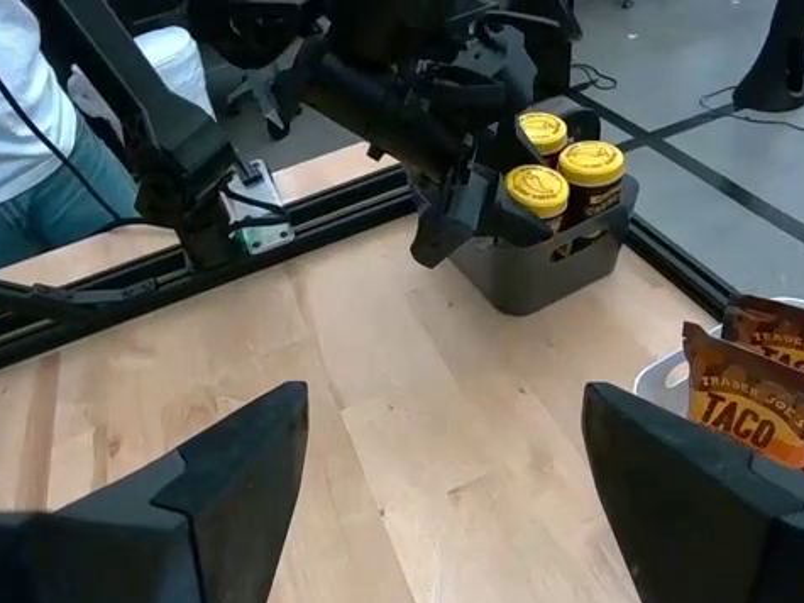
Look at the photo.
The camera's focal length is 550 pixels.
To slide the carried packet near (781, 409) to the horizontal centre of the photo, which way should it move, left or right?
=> left
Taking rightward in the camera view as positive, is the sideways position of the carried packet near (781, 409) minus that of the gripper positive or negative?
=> positive
